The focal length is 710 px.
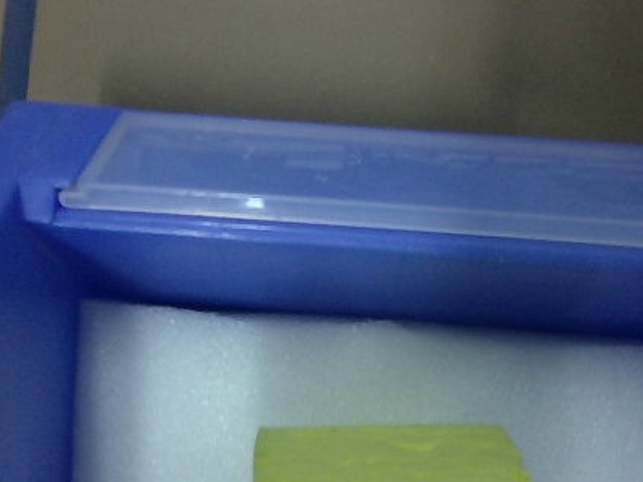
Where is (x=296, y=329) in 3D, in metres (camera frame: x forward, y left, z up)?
(0.206, 0.007, -0.026)

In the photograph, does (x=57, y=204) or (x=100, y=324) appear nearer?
(x=57, y=204)

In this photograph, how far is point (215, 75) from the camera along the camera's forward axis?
0.774 ft

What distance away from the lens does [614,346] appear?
202mm

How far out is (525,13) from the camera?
0.761ft

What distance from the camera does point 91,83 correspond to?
23.7cm

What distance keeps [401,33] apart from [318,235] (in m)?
0.097

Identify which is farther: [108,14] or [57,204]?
[108,14]

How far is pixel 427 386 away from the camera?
0.669 feet

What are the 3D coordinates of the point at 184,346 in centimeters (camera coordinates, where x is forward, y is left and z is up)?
(20.7, 4.0, -3.1)

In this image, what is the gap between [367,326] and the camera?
0.206 meters

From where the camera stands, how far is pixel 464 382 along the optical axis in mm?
204

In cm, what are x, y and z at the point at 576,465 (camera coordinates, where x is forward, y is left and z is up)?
(20.1, -7.4, -6.5)

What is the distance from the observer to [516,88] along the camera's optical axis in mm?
232

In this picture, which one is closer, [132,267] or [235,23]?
[132,267]

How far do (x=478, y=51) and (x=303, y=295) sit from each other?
0.100 m

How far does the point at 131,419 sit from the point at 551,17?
7.14 inches

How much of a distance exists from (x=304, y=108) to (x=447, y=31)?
5.2cm

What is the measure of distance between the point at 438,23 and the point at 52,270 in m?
0.142

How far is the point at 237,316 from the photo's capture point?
0.208 m
